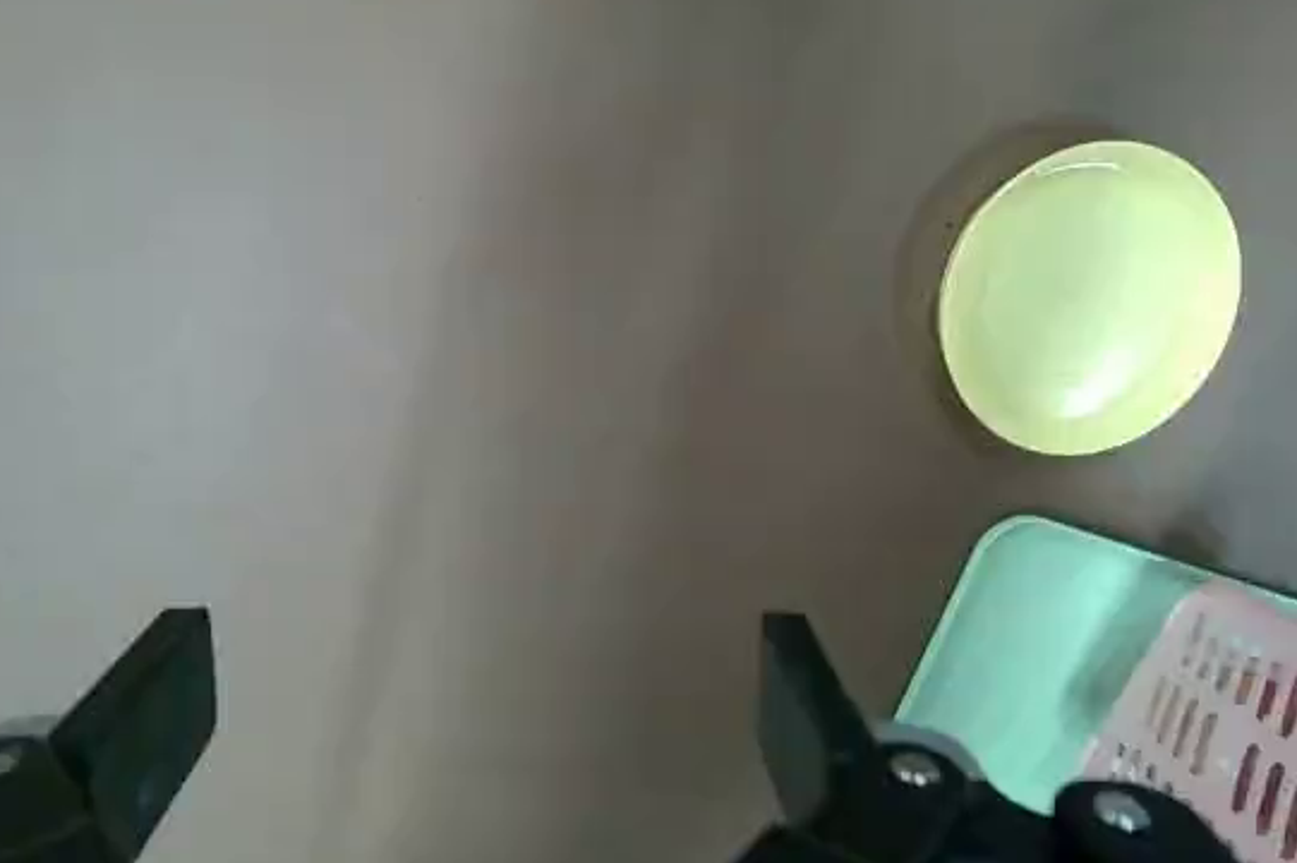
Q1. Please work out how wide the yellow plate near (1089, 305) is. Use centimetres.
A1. 18.5

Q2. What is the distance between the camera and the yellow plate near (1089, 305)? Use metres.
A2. 0.551

